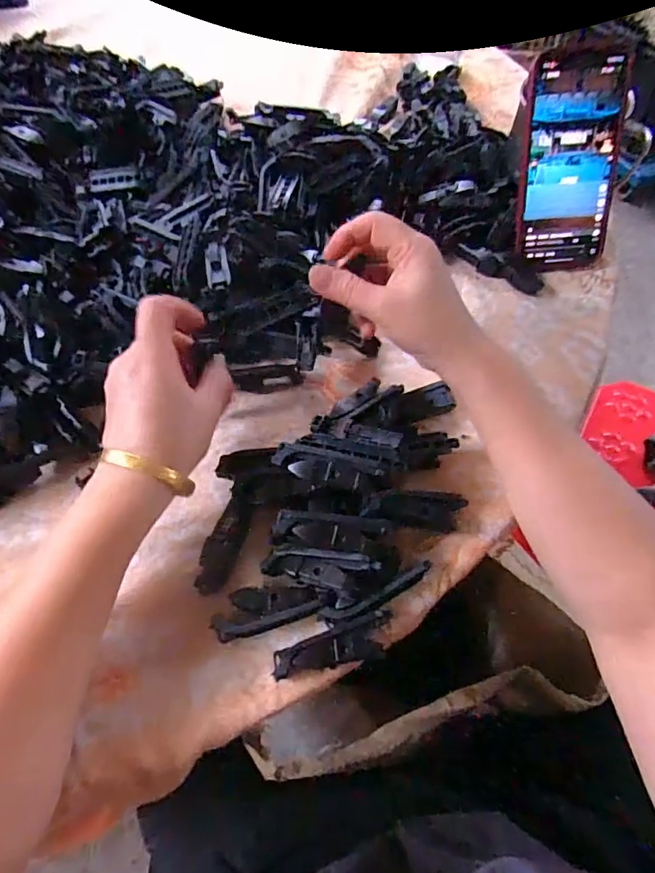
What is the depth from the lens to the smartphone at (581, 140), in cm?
40.2
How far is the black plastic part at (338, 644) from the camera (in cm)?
28.8
